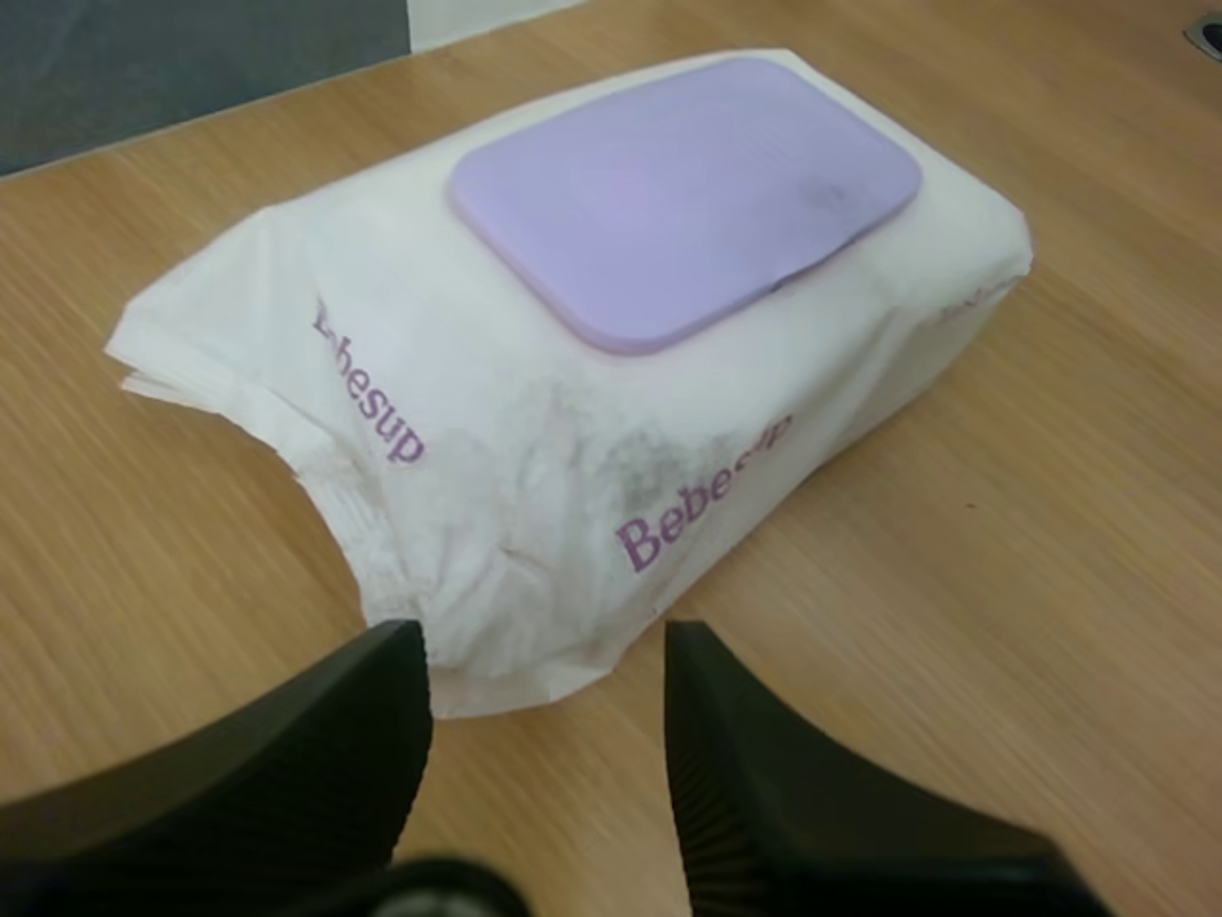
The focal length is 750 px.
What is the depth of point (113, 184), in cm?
23.9
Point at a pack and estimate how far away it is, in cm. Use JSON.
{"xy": [575, 440], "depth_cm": 14.2}
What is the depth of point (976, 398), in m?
0.257
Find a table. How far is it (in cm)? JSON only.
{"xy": [993, 631], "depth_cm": 21.0}
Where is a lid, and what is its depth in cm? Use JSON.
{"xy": [682, 197], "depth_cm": 17.1}
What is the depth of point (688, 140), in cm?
18.2
